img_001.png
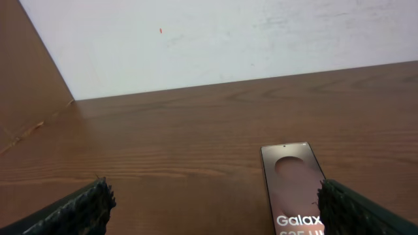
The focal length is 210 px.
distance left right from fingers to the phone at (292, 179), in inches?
Right: 4.4 in

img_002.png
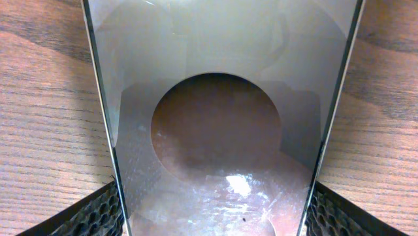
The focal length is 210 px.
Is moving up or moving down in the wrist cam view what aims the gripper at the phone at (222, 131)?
Up

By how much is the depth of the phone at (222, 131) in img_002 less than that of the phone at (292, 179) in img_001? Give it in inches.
8.2 in

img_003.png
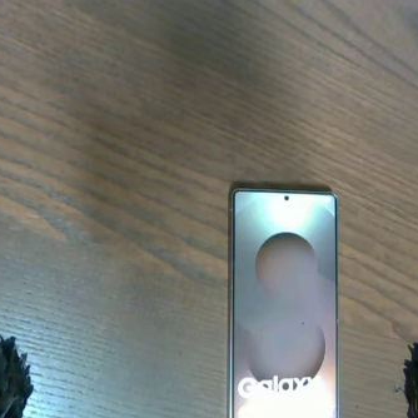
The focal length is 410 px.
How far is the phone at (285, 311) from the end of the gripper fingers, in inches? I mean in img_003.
7.6 in

